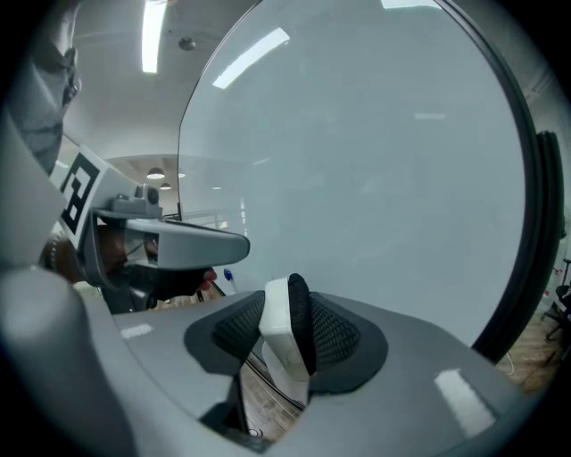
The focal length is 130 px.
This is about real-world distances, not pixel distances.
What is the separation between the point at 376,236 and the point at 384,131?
77mm

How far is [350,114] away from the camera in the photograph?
0.083 meters

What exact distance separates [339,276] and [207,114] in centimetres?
46.9

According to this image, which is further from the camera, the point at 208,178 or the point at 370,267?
the point at 208,178

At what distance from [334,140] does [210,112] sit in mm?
367

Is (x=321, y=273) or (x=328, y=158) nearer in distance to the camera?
(x=328, y=158)

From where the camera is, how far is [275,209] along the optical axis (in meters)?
0.158

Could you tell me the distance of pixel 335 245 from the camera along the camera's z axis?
11.4 cm

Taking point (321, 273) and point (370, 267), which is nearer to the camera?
point (370, 267)

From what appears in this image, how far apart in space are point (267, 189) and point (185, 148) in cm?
65.1

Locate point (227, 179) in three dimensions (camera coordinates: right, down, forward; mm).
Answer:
(-109, -86, 230)

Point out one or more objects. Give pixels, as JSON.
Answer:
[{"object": "eraser", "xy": [274, 324]}]

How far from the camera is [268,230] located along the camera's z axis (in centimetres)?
17.3

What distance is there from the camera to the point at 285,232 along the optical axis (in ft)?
0.503

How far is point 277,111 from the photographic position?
0.129 m

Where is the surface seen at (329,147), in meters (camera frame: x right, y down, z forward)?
(0.037, -0.067, 0.102)

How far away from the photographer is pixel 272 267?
0.180 meters

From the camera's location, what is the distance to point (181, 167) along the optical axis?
1.905ft
